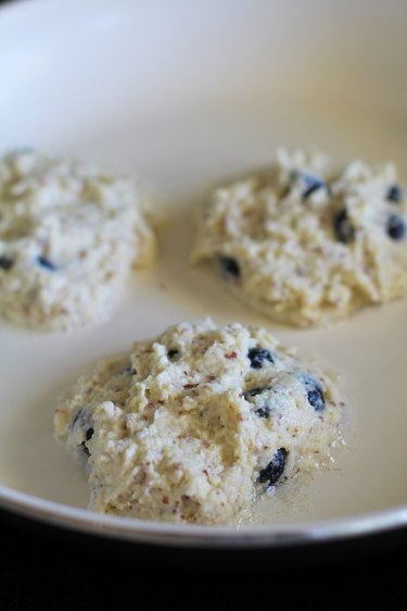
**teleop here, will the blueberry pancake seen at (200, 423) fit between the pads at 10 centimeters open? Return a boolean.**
True

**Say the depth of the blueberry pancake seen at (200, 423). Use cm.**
29.6 centimeters.

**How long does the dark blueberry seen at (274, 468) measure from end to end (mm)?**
10 millimeters.

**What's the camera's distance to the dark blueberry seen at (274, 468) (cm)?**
29.8 centimeters.

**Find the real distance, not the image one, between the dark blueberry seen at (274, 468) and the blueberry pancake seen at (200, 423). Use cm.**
2.2 centimeters.

